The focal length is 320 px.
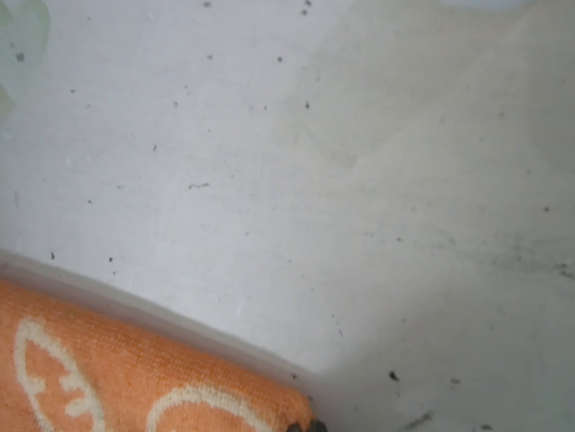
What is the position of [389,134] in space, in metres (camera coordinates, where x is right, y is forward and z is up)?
(0.028, 0.090, 0.020)

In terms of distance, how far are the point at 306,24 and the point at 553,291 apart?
0.094 m

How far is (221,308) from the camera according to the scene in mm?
105

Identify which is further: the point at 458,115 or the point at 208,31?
the point at 208,31

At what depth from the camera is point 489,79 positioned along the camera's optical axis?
0.083 meters

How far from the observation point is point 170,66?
110 millimetres

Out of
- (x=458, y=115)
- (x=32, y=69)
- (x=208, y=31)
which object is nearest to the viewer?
(x=458, y=115)

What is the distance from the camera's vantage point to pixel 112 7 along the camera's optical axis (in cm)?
11.6

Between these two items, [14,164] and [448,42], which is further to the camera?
[14,164]

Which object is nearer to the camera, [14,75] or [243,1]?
[243,1]

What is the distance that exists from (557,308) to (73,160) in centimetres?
15.6

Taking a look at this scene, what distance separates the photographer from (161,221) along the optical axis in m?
0.111

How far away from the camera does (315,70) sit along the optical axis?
96 mm

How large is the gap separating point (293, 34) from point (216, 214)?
5.4 centimetres

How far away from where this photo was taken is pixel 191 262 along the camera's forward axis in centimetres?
10.8

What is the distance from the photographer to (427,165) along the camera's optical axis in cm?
8.7

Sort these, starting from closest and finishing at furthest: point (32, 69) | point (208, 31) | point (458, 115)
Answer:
point (458, 115) → point (208, 31) → point (32, 69)

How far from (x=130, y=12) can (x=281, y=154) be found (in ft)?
0.217

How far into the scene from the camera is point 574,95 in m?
0.077

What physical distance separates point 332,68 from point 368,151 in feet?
0.079

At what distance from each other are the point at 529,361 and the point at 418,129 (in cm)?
6.5

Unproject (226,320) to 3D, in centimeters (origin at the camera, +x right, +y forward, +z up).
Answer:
(-2.0, 10.4, -3.2)

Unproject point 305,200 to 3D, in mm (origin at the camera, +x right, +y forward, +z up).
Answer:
(6, 97, 4)
